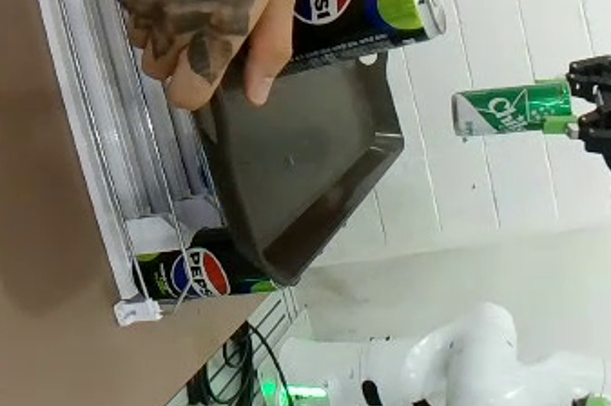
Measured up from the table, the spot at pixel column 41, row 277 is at 0 millimetres.
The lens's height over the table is 356 millimetres.
